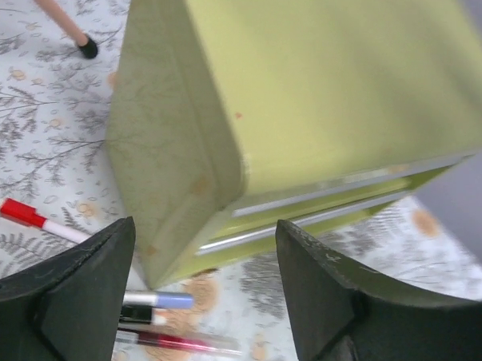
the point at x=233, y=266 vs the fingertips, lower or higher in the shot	Lower.
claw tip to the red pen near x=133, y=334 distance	5.8 in.
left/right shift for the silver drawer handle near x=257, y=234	Right by 1.5 in.
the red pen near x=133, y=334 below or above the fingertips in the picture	Below.
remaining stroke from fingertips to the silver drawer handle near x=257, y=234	2.1 in.
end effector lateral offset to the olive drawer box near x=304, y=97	Right by 1.9 in.
